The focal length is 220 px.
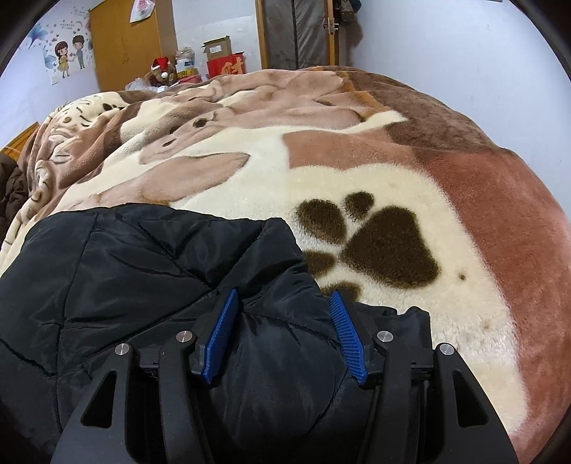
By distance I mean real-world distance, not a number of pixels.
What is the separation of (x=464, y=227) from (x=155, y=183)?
0.338 metres

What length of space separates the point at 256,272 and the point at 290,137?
23.2cm

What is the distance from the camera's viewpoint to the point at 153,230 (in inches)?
4.74

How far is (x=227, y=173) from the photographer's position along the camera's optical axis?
0.235 m

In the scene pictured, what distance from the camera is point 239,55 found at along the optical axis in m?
1.687

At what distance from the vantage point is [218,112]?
40.9 centimetres

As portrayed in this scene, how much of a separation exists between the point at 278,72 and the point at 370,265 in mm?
606

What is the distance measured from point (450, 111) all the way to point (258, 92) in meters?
0.436

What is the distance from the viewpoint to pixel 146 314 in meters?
0.097

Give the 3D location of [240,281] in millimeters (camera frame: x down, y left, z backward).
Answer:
(22, 23, -111)

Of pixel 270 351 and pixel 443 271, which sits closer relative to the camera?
pixel 270 351

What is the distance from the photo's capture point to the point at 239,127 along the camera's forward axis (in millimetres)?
341

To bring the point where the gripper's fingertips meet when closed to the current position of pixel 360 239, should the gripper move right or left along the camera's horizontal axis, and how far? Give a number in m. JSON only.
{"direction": "right", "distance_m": 0.055}

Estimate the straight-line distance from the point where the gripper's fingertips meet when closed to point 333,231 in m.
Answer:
0.068

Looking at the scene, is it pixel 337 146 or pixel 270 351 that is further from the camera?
pixel 337 146

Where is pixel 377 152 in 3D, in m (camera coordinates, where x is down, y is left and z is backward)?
(-0.098, -0.106, -0.220)

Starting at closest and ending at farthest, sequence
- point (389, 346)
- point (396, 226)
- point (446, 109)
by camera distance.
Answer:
point (389, 346)
point (396, 226)
point (446, 109)

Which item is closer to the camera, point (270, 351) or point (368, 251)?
point (270, 351)

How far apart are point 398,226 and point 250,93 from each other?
484 millimetres

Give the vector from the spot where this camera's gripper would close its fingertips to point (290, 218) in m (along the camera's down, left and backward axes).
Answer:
(-0.053, -0.004, -0.052)

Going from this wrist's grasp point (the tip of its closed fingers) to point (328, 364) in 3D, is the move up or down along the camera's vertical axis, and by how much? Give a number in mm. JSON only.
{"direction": "down", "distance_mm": 26}

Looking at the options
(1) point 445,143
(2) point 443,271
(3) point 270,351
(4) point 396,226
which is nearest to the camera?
(3) point 270,351

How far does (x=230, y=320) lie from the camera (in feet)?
0.313

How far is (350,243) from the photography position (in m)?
0.158

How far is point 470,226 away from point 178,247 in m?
0.214

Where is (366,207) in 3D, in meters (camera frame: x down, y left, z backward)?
(-0.027, -0.069, -0.176)

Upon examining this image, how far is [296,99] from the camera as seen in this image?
0.434 m
